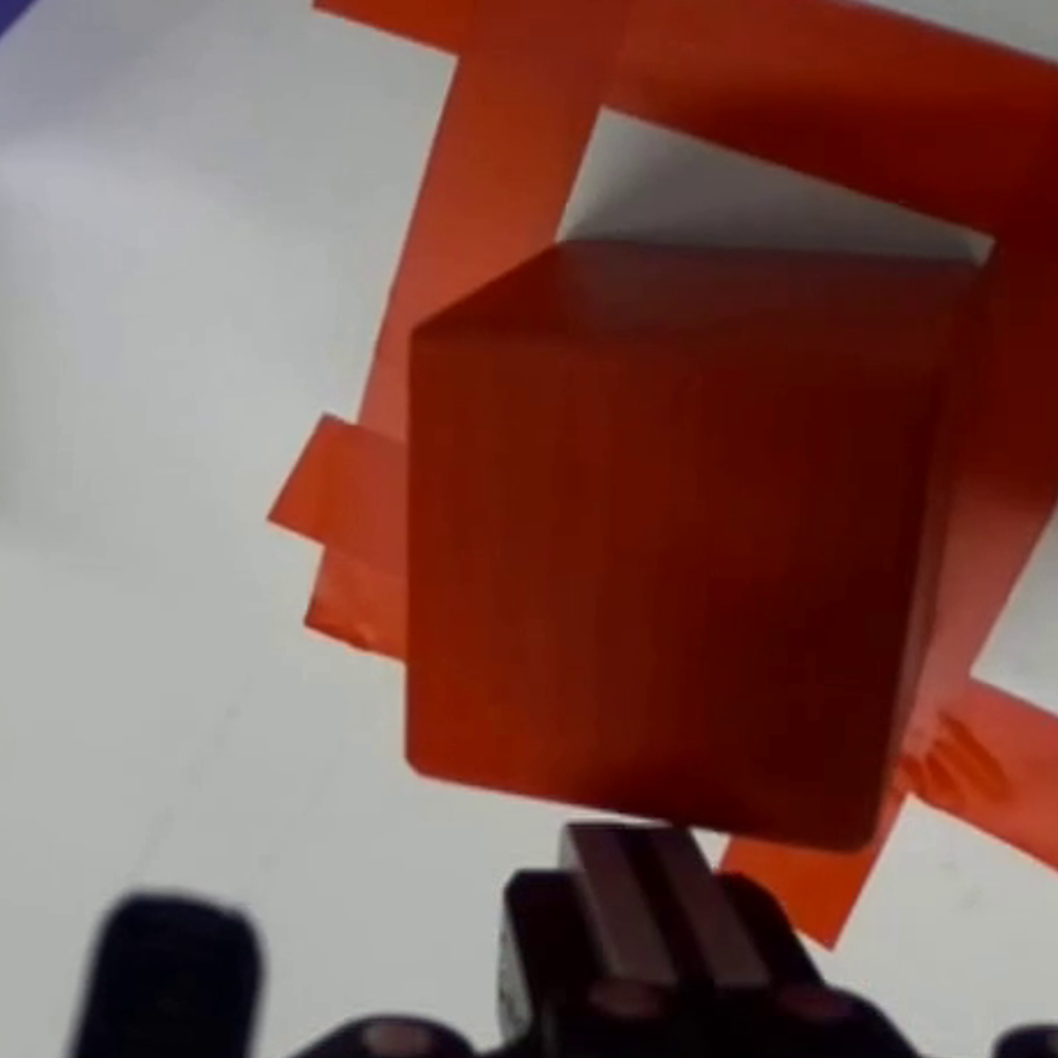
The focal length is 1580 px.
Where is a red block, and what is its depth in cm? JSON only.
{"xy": [668, 396], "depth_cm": 14.3}
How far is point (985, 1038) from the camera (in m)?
0.213
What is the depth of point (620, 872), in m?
0.149
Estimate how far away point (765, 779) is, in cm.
15.4
